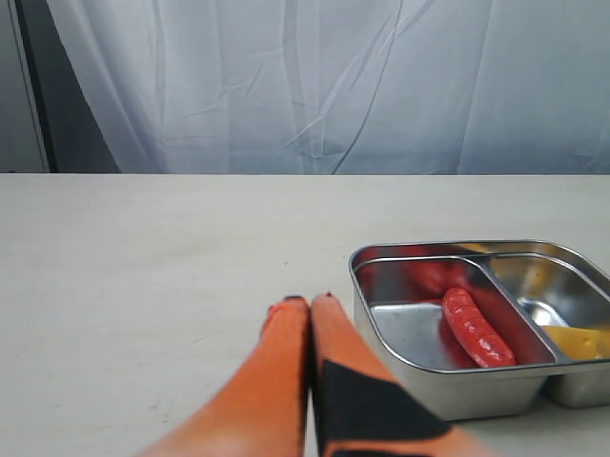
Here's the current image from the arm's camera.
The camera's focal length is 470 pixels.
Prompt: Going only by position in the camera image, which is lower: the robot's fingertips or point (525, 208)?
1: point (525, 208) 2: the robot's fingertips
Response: 2

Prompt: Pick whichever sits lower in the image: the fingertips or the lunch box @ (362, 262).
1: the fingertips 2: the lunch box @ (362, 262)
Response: 1

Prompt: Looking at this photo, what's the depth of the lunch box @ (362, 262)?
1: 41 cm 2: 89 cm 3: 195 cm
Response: 1

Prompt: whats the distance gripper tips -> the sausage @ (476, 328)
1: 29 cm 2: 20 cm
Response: 1

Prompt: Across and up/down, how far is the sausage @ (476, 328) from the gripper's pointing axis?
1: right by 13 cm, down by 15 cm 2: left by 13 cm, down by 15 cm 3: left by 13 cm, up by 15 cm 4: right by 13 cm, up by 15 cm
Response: 1

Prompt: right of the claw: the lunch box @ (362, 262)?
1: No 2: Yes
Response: 2

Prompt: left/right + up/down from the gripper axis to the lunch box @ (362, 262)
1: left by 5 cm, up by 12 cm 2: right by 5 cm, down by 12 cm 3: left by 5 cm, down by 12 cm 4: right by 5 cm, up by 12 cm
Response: 2

